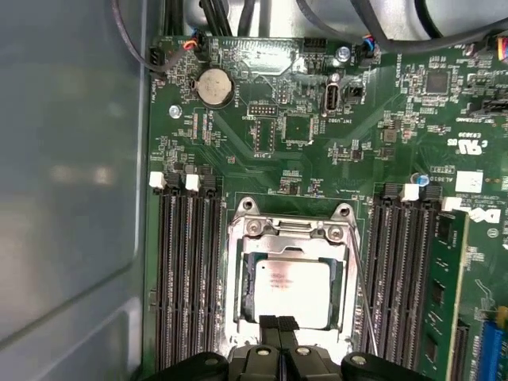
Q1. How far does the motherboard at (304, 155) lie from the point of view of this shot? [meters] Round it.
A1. 0.18

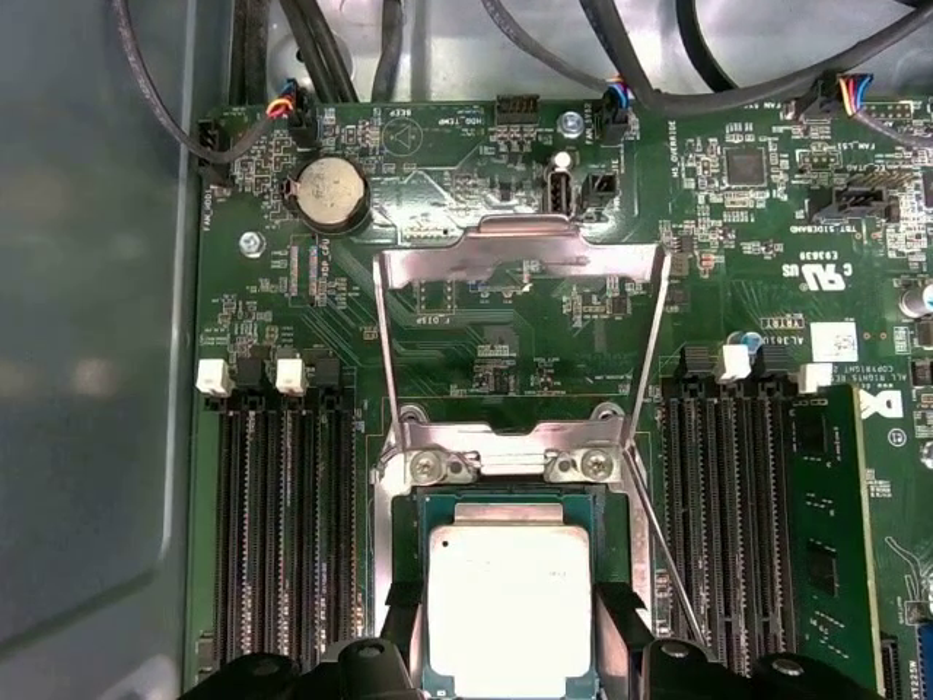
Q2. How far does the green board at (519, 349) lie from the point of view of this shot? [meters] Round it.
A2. 0.17

